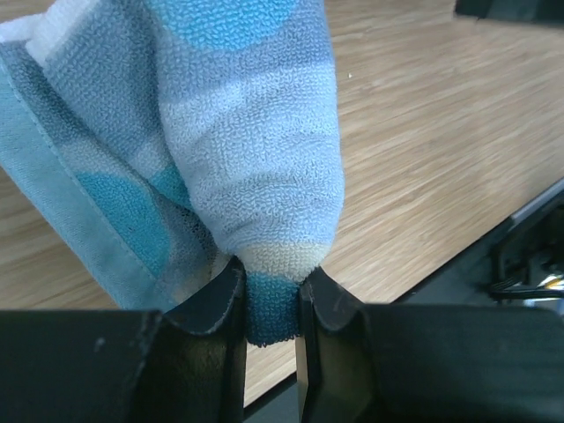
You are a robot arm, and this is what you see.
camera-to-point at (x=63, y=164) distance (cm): 11.6
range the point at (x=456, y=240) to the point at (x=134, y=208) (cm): 23.3
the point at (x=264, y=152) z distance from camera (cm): 10.7
